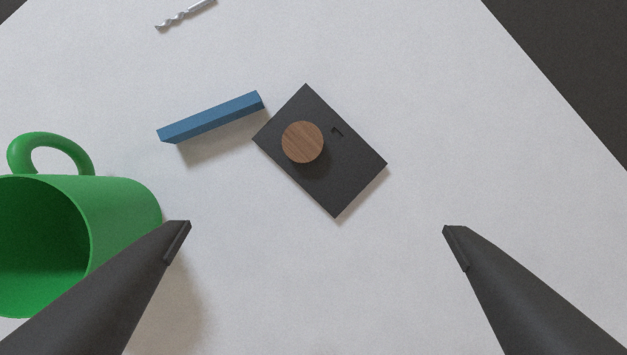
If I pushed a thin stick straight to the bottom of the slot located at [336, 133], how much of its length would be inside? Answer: 0.003 m.
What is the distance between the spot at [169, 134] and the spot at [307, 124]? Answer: 0.107 m.
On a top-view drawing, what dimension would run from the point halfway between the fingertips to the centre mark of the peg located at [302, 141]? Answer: 0.045 m.
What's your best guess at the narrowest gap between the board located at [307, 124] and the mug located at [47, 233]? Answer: 0.096 m.
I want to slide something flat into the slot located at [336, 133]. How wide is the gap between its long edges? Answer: 0.005 m.
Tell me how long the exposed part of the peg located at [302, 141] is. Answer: 0.015 m.
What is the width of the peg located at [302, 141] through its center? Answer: 0.032 m.
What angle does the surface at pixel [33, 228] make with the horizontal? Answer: 87 degrees.
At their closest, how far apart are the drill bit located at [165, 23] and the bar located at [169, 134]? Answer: 0.083 m.
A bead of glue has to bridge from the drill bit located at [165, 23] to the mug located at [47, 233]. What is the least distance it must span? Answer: 0.110 m.
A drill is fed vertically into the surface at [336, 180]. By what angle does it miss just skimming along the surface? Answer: 90 degrees.
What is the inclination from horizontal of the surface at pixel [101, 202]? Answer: 88 degrees.
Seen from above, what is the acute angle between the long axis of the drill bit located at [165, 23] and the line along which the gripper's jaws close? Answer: 30 degrees.
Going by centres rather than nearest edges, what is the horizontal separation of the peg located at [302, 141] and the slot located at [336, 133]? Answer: 0.030 m.
